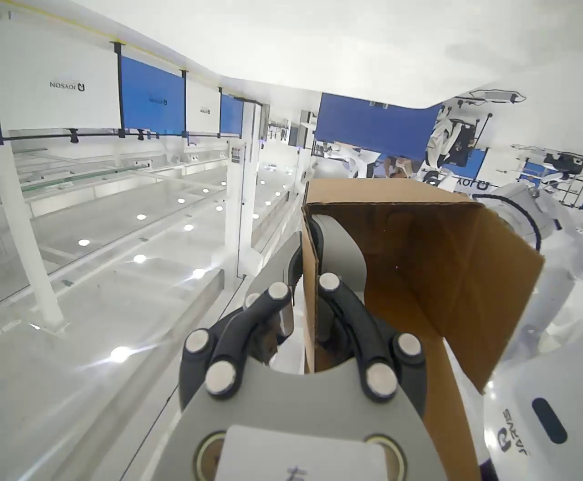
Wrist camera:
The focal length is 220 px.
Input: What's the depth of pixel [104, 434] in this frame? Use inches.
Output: 106.3 inches
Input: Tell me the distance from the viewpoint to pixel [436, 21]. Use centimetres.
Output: 20.1 centimetres
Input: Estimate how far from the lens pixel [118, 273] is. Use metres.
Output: 4.174 metres
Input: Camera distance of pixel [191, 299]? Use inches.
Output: 181.0 inches
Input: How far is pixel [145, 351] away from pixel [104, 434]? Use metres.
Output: 1.198 metres
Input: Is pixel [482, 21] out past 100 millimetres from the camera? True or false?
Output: true
